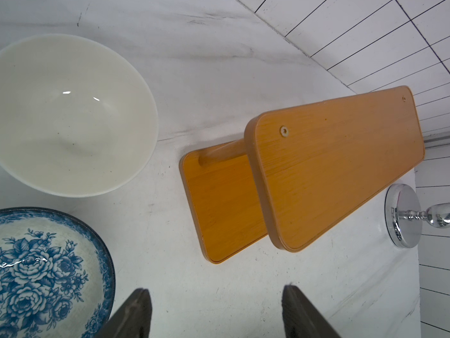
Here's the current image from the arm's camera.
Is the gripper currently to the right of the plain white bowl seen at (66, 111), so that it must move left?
yep
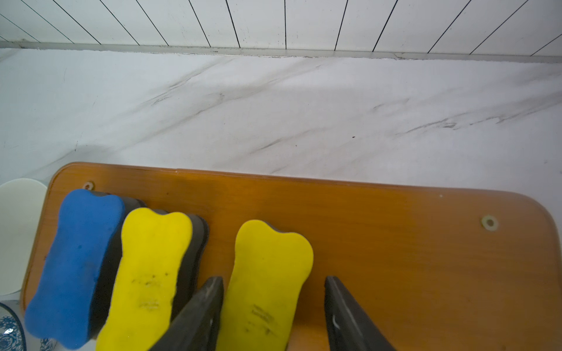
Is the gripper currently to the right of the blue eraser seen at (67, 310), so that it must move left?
yep
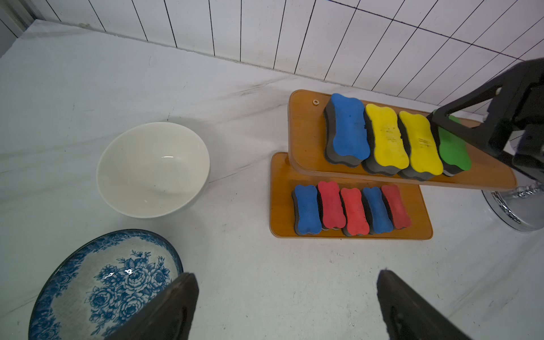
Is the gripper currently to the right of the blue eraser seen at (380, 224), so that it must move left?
nope
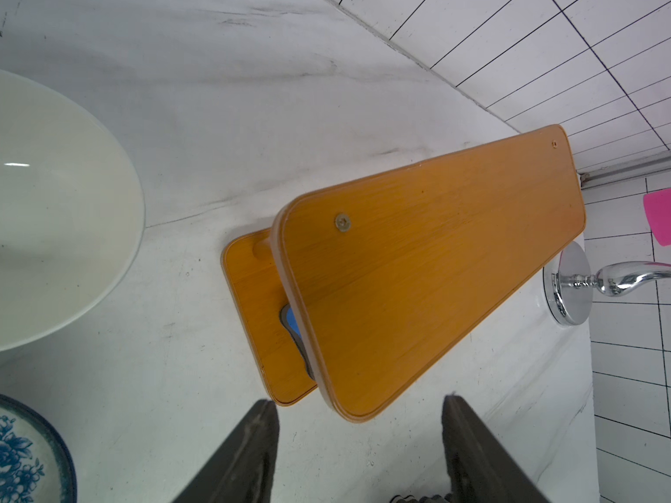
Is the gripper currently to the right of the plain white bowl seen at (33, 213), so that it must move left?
yep
